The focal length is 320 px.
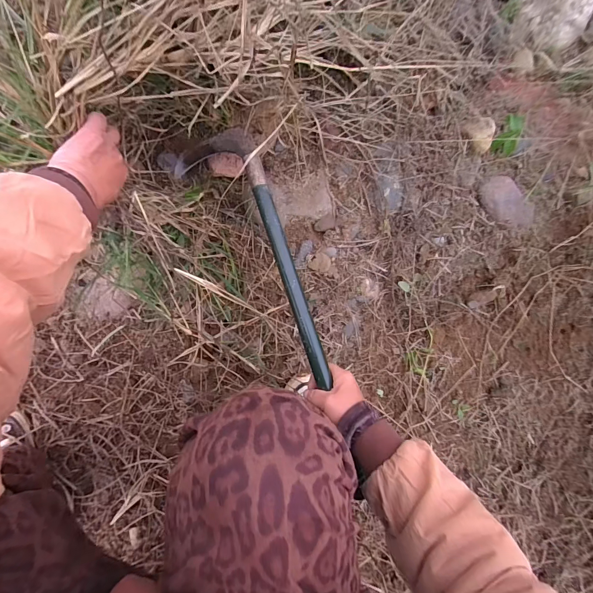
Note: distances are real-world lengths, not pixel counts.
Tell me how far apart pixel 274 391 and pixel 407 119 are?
559 millimetres

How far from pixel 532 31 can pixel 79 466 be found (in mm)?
1139

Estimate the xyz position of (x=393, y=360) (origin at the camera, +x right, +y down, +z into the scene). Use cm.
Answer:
(18.9, 12.4, 63.2)

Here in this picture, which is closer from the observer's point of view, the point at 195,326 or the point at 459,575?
the point at 459,575

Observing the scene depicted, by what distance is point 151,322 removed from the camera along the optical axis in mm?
562

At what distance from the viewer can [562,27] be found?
0.643 m

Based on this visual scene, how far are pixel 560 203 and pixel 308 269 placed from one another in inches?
21.89

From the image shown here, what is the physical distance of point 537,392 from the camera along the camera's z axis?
2.195 feet

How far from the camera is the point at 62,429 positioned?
20.65 inches

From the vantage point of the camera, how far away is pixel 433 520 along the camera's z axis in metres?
0.323

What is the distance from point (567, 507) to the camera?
0.658 metres

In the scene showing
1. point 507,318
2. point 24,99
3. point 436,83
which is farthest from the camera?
point 507,318

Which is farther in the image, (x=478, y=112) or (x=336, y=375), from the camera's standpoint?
(x=478, y=112)

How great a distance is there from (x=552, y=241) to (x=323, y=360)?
574 mm

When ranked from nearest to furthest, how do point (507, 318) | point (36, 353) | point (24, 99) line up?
1. point (24, 99)
2. point (36, 353)
3. point (507, 318)

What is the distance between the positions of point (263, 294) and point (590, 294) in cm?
67.8

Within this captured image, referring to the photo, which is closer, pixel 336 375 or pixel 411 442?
pixel 411 442

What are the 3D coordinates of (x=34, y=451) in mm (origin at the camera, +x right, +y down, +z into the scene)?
(-371, 220, 459)

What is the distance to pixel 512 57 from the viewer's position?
631 mm

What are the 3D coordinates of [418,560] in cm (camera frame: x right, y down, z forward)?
(11.8, 25.6, 31.5)

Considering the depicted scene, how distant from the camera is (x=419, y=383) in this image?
62.1 cm

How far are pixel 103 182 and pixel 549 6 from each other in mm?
863

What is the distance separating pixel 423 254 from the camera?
62.7 cm
